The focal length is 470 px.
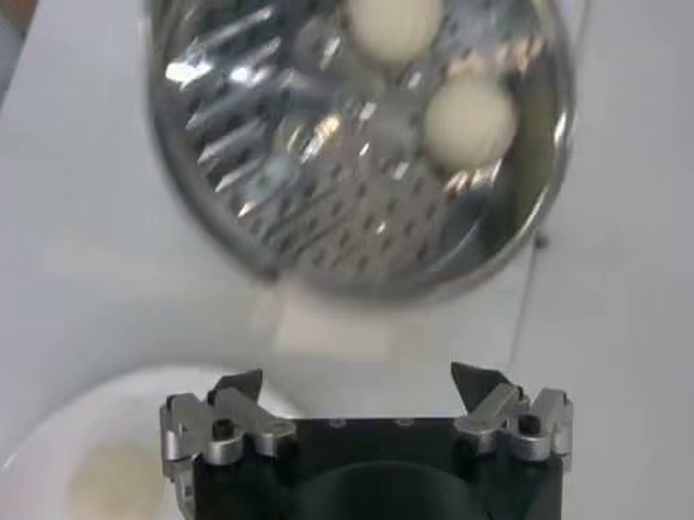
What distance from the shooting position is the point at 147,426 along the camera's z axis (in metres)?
0.435

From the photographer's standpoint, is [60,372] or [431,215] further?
[60,372]

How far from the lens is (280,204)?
0.331 meters

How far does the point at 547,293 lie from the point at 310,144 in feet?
1.263

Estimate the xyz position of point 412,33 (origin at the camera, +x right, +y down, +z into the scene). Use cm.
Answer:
(4.7, -16.3, 33.8)

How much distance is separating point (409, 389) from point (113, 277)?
337 millimetres

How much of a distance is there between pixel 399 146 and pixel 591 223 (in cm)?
34.5

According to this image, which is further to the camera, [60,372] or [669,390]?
[669,390]

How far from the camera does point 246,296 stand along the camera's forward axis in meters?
0.477

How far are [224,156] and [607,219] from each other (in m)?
0.488

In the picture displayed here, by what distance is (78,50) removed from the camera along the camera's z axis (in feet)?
1.413

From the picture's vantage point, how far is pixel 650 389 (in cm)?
61.4

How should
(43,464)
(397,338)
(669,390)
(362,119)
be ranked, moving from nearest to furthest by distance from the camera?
(362,119) → (43,464) → (397,338) → (669,390)

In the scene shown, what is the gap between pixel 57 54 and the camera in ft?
1.393

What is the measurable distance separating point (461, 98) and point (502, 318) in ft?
1.063

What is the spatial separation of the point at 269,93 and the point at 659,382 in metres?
0.614

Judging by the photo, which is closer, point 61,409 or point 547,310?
point 61,409

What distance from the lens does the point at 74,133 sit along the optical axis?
1.402 feet

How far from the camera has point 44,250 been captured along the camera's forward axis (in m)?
0.416

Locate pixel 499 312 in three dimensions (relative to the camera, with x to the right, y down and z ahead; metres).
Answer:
(0.190, 0.066, 0.582)

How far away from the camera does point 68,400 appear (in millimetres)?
418

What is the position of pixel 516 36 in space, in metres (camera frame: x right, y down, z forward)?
(0.131, -0.173, 0.364)

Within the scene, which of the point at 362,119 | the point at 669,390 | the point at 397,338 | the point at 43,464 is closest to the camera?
the point at 362,119
